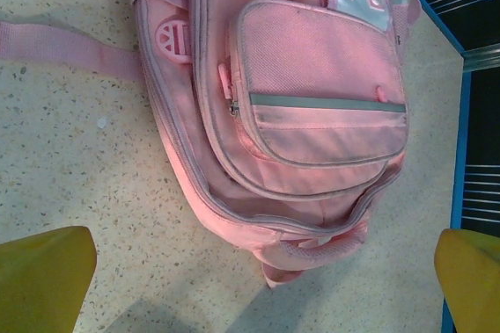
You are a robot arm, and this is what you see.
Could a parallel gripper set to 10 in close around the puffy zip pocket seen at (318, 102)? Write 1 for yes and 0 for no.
1
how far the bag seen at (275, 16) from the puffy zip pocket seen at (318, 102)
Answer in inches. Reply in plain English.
Best guess: 3.3 in.
